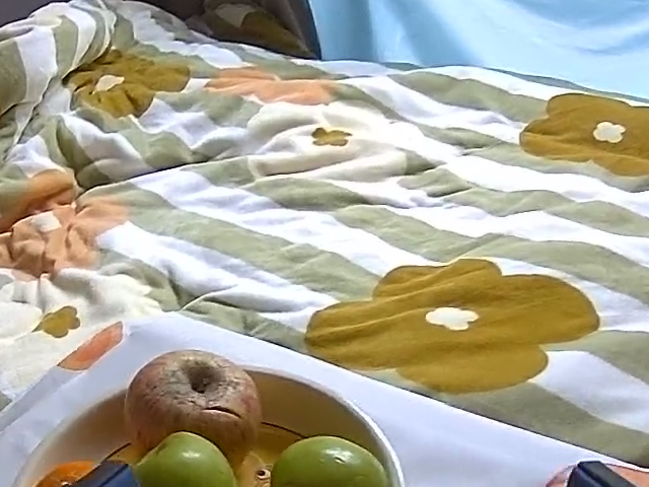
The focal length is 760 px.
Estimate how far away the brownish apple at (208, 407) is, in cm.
39.1
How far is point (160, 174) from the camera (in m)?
1.149
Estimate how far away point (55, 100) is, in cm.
116.7
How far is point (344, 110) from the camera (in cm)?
124.3
